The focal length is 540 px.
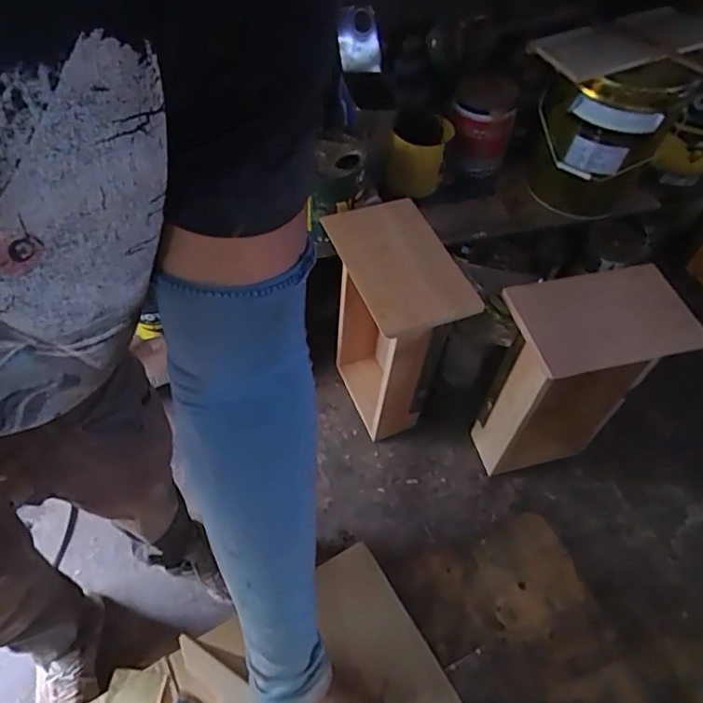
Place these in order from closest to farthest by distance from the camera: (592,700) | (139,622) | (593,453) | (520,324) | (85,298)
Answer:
(85,298) → (592,700) → (520,324) → (139,622) → (593,453)

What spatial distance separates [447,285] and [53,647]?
0.967 m

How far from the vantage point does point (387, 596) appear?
79.6cm

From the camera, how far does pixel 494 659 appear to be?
0.765 metres

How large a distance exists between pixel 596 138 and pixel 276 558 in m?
1.381

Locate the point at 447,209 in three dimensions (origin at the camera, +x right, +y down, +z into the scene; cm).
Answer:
(26.3, -39.1, 148.6)

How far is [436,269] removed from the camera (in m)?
1.063

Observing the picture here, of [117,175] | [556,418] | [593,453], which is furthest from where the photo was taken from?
[593,453]

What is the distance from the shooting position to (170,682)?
28.24 inches

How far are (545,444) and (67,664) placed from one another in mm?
1112

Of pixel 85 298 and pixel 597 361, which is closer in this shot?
pixel 85 298

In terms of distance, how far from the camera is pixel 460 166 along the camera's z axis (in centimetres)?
152.0

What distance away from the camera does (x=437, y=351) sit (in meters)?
1.211

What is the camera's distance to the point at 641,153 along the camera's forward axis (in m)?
1.369

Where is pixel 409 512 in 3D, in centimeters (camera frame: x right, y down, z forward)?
(14.3, 39.6, 132.9)

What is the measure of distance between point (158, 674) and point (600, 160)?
140.7 centimetres

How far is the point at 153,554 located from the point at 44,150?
1.000m

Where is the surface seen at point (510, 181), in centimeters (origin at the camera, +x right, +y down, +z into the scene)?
(45.5, -48.7, 154.4)

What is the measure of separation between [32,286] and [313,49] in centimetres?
16.5

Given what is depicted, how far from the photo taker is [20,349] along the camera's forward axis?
28.4cm

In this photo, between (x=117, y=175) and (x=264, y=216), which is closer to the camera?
(x=117, y=175)

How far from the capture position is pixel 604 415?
1240mm

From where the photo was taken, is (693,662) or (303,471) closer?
(303,471)
